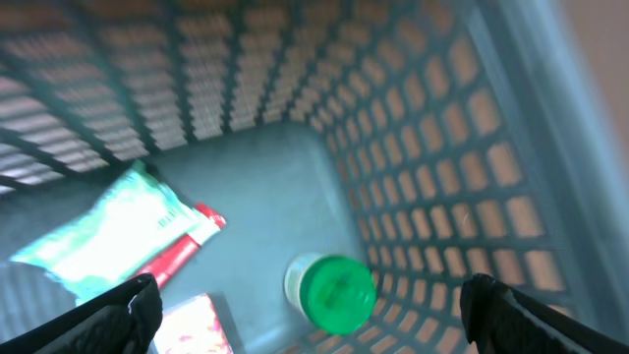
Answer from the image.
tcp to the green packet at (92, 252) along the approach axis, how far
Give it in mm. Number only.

142

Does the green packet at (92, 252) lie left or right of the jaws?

left

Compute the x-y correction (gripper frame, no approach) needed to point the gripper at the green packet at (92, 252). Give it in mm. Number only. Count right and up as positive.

[-189, -103]

